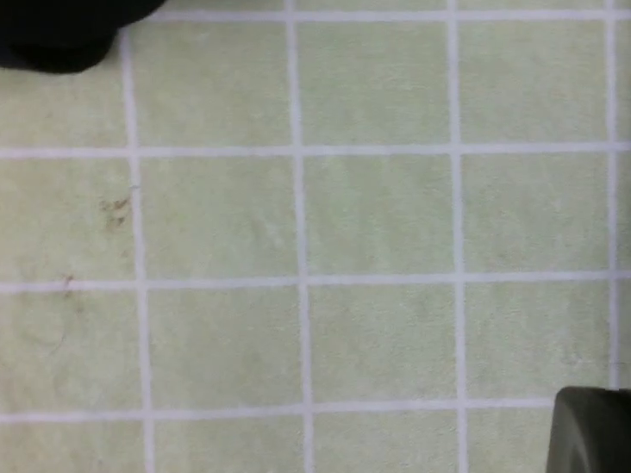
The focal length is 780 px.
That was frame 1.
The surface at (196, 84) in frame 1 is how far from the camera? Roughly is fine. The surface at (196, 84) in frame 1 lies at roughly 22 cm from the camera.
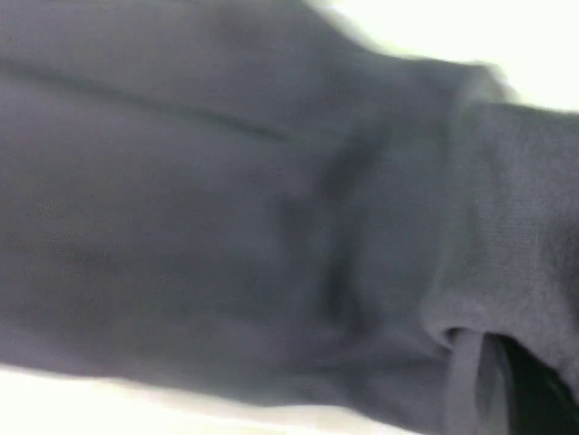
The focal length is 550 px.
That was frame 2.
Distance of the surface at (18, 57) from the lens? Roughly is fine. From the viewpoint of this photo, the surface at (18, 57) is 36 cm away.
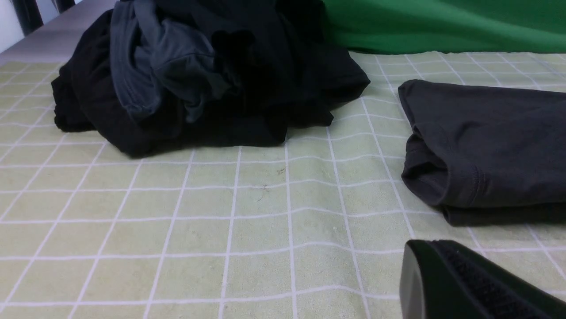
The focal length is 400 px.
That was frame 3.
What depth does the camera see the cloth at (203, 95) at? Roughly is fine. In camera coordinates, the cloth at (203, 95) has a depth of 36 cm.
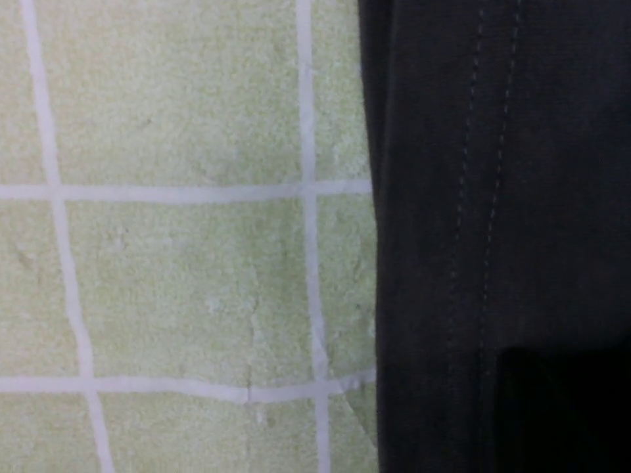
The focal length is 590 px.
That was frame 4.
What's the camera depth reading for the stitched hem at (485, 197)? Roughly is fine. The distance from the camera to the stitched hem at (485, 197) is 10 cm.
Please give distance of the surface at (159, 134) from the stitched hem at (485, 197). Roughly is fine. The estimated distance from the stitched hem at (485, 197) to the surface at (159, 134) is 6 cm.
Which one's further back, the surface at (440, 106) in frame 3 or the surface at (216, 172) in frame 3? From the camera's viewpoint, the farther of the surface at (440, 106) in frame 3 and the surface at (216, 172) in frame 3 is the surface at (440, 106) in frame 3.
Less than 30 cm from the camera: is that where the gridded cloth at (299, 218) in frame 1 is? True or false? True
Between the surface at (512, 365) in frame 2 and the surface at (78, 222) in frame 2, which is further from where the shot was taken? Comparing the surface at (78, 222) in frame 2 with the surface at (512, 365) in frame 2, the object at greater depth is the surface at (78, 222) in frame 2.
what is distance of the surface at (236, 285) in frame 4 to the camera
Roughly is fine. Measured from the camera, the surface at (236, 285) in frame 4 is 11 cm away.
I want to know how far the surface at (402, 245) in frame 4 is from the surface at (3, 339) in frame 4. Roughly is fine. The surface at (402, 245) in frame 4 and the surface at (3, 339) in frame 4 are 8 cm apart.
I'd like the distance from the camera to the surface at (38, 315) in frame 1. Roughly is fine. The range from the camera to the surface at (38, 315) in frame 1 is 22 cm.
